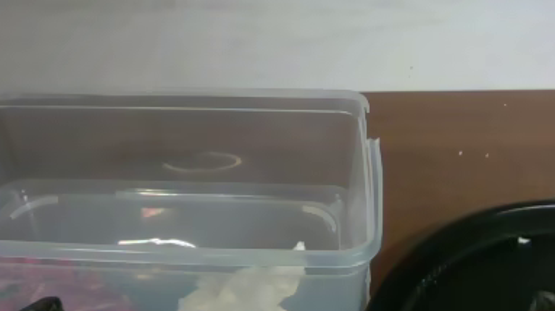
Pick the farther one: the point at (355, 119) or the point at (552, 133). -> point at (552, 133)
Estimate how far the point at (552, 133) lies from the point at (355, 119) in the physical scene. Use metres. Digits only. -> 0.291
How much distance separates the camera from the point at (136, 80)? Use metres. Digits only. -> 0.633
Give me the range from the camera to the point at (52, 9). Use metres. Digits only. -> 0.589
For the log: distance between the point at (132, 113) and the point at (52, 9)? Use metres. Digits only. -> 0.273
